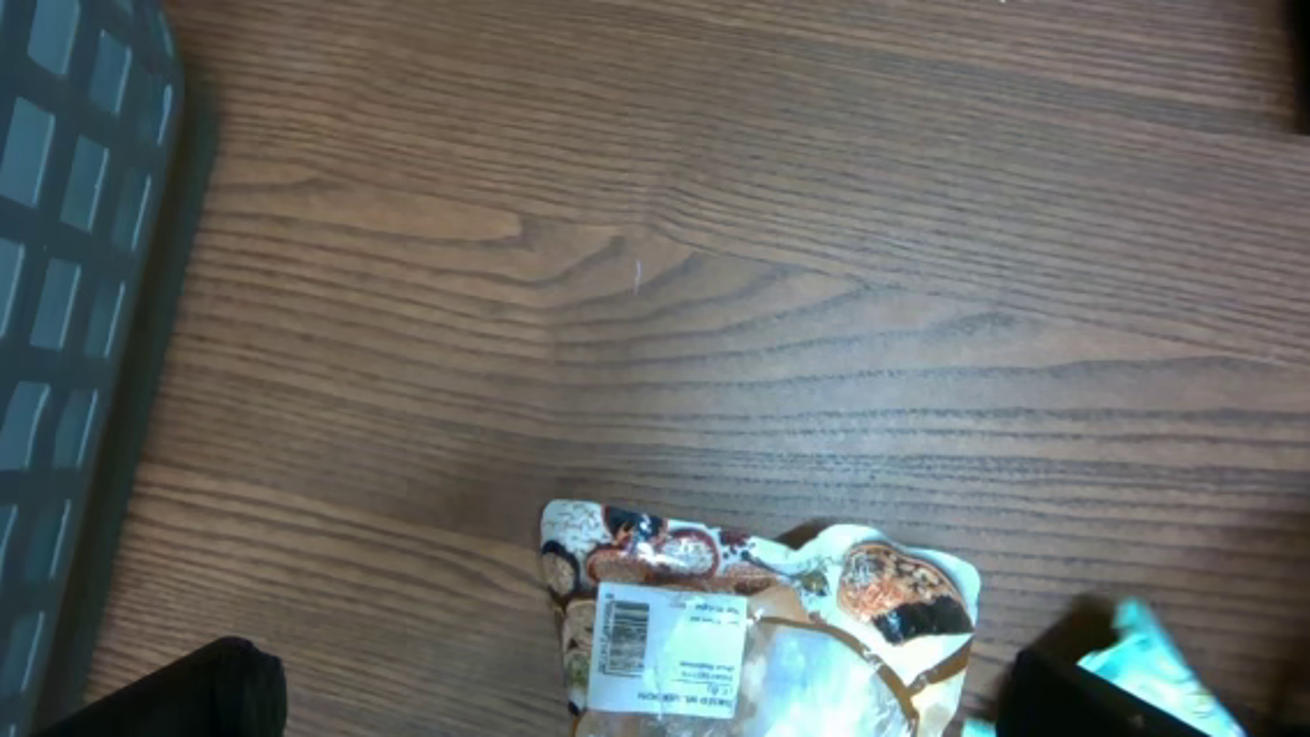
- the white label at (666,634) depth value (mm): 240
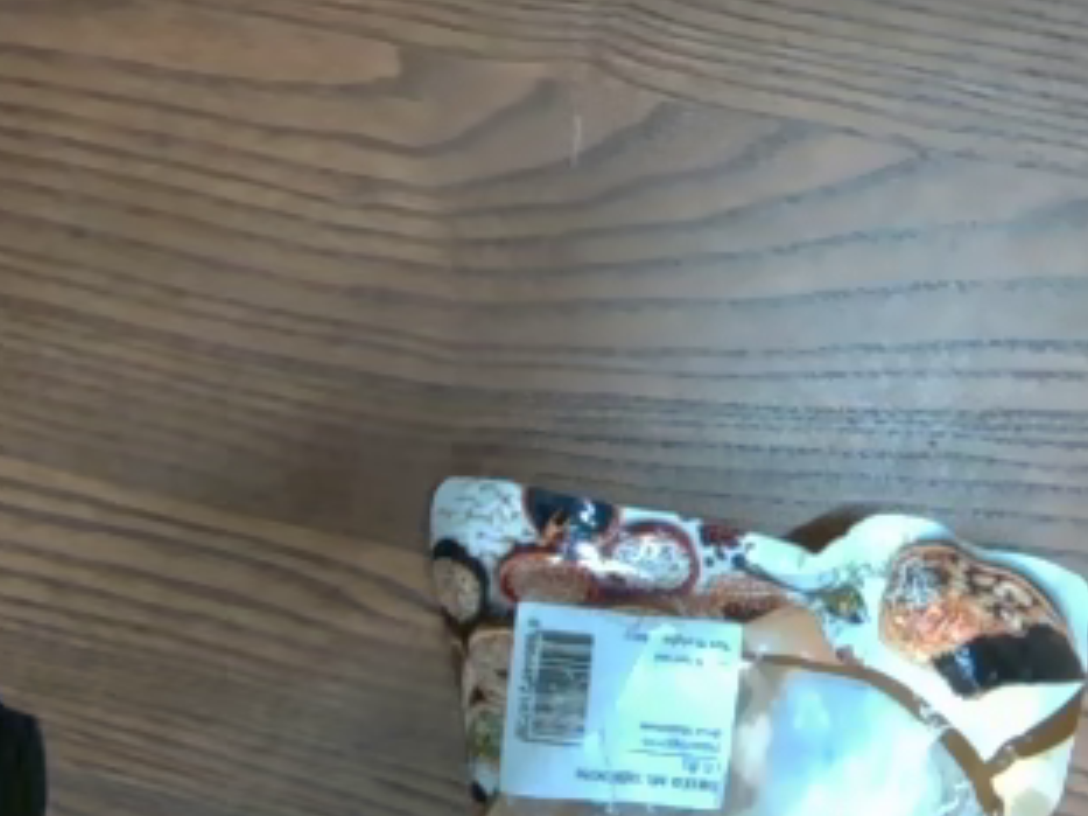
- the packet at (767,716) depth value (mm): 246
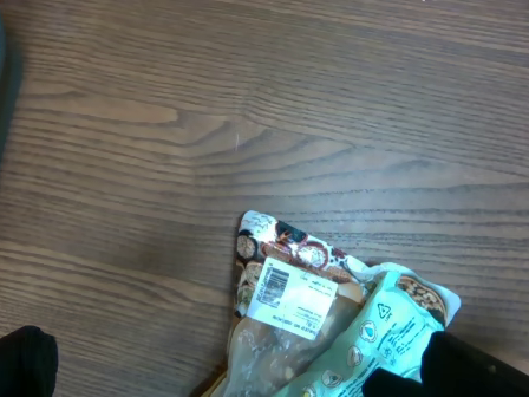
- the mint-green packet at (383,342) depth value (mm): 228
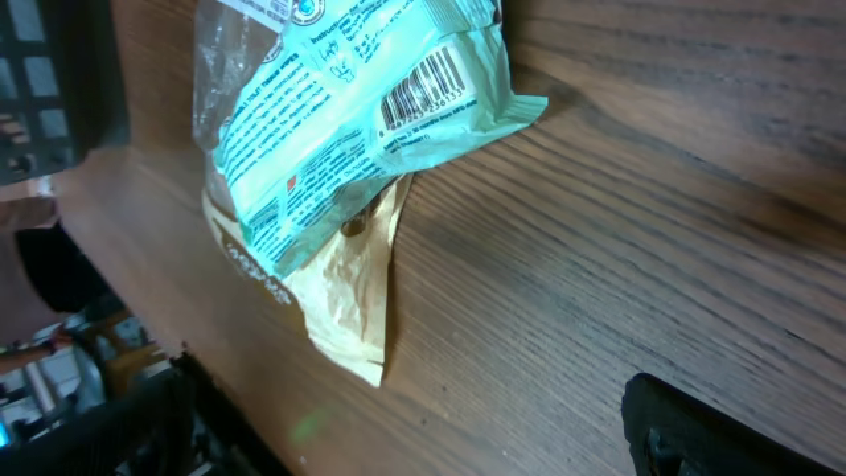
- the mint-green packet at (380,97) depth value (mm): 125
